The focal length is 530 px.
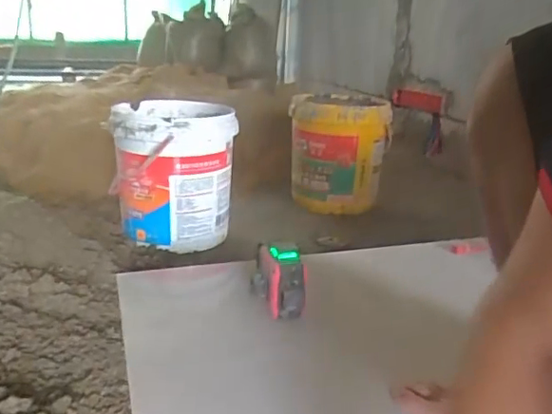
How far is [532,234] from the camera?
1.190 feet

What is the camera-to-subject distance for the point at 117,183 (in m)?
1.301

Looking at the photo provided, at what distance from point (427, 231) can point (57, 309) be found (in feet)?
3.670

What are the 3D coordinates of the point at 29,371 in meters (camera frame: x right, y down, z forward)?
(-0.331, 0.222, 0.717)

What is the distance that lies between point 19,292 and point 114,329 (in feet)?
0.591

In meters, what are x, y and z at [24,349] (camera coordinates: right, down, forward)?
(-0.359, 0.204, 0.758)

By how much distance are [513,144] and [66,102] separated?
2.460 meters

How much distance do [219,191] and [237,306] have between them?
1.265ft

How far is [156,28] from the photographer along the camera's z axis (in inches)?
106.30

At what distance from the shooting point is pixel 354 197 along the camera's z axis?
5.925ft

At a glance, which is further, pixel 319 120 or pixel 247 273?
pixel 319 120

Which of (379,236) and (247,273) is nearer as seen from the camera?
(247,273)

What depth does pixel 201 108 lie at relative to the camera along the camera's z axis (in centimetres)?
153.2

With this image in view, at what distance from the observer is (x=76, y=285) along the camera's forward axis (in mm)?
925

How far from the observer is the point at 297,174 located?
1802 millimetres

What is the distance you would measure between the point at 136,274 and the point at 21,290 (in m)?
0.218

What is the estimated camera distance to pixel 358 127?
1.641 m

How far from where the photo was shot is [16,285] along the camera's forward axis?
90.0 centimetres

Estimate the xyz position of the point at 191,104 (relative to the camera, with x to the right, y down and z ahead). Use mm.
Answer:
(-241, -291, 1515)

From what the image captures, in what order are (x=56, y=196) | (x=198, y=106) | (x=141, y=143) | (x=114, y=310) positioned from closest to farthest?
(x=114, y=310) < (x=141, y=143) < (x=198, y=106) < (x=56, y=196)

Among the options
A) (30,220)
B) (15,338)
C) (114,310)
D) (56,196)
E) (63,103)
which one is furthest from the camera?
(63,103)

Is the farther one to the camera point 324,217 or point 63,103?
point 63,103

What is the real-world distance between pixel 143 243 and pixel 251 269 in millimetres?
353
